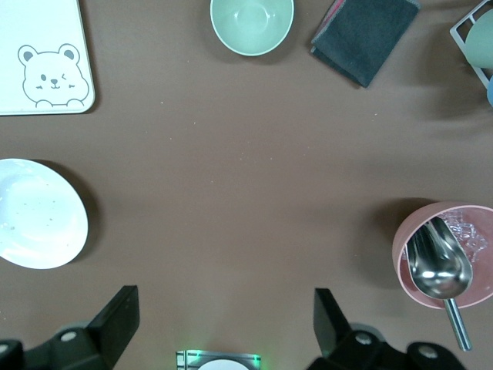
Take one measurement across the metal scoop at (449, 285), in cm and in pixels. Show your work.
True span ≈ 8.1 cm
Edge pixels: (432, 297), (471, 270)
Apparent span = √((471 − 432)² + (297 − 270)²) = 47 px
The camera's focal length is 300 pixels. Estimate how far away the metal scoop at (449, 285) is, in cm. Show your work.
Depth = focal length × true span ÷ apparent span = 300 × 8.1 ÷ 47 = 51.7 cm
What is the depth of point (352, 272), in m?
0.61
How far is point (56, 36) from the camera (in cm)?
48.8
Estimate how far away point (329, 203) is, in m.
0.57
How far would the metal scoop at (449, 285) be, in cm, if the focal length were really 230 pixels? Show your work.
Depth = focal length × true span ÷ apparent span = 230 × 8.1 ÷ 47 = 39.6 cm
